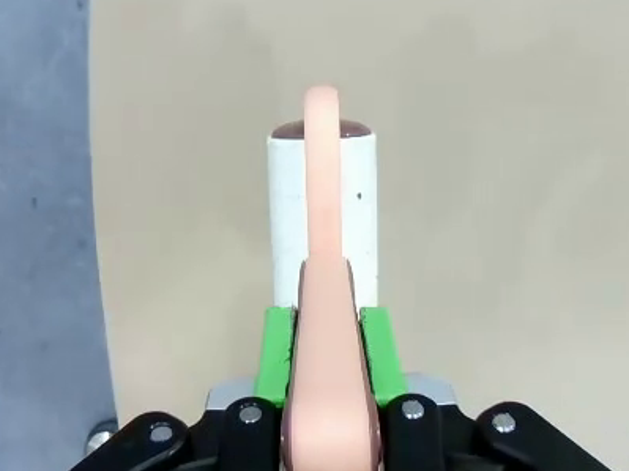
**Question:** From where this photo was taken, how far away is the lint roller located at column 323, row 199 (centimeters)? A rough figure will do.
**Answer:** 17

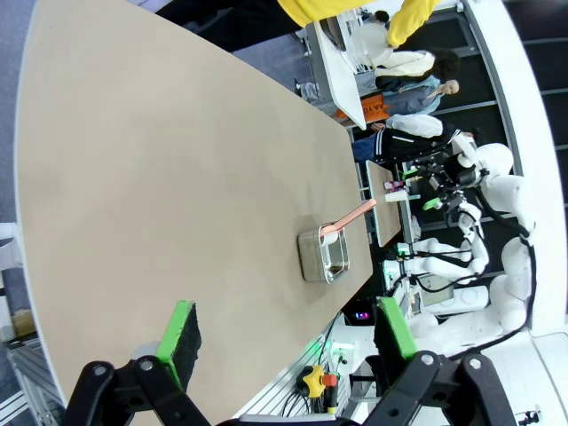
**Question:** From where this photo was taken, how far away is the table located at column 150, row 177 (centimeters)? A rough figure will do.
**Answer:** 36

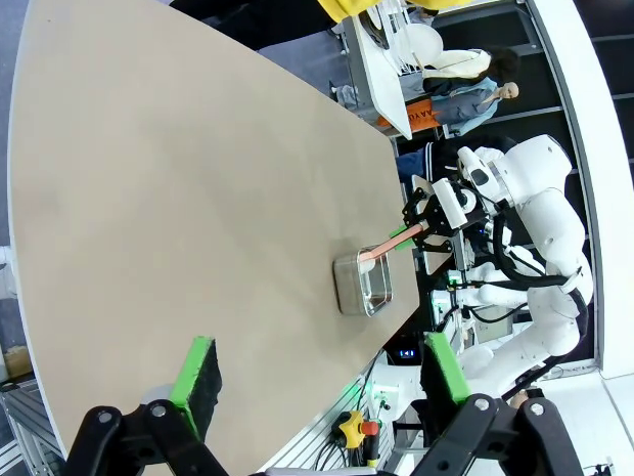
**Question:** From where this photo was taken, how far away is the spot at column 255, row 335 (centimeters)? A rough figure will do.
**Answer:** 45

